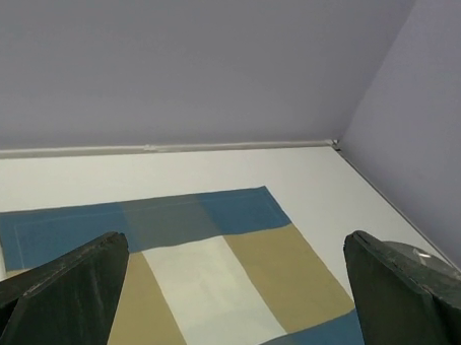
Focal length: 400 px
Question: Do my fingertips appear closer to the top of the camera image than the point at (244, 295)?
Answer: Yes

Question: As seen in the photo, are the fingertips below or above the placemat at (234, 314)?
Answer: Above

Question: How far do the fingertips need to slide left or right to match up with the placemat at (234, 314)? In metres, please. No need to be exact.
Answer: Left: 0.02 m

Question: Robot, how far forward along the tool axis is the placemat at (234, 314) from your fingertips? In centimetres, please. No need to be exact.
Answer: About 14 cm

